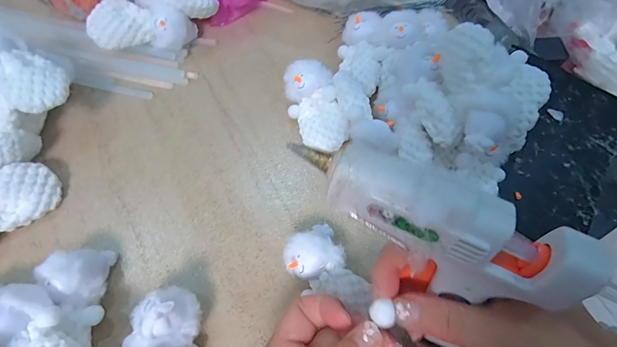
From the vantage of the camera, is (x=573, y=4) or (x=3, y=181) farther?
(x=573, y=4)

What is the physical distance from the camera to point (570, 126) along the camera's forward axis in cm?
32.4

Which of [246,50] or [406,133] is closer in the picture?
[406,133]

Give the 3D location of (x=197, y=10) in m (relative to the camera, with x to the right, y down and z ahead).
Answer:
(-0.102, -0.149, 0.305)

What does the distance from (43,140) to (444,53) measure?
34.2 centimetres

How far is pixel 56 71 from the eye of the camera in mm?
258

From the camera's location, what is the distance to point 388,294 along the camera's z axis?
0.170 metres

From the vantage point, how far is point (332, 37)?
1.163 ft

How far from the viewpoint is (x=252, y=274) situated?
0.838 ft

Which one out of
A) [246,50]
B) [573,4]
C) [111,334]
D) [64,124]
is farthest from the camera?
[573,4]

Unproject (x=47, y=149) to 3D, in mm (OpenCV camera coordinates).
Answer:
(-226, -21, 287)

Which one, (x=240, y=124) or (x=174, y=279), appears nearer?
(x=174, y=279)

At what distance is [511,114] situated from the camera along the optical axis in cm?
23.9

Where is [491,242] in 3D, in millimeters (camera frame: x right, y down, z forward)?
(70, 27, 128)

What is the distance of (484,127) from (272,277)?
19.1cm

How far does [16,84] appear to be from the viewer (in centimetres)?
24.4

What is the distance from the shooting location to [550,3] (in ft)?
2.175

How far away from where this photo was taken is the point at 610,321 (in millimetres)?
994

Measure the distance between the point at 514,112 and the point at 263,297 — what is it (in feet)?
0.752

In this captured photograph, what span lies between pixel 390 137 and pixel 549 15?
0.640 metres

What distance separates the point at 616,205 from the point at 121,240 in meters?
0.420

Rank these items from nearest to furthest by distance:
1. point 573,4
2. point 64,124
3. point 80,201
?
point 80,201 → point 64,124 → point 573,4

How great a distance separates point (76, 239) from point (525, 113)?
1.168ft
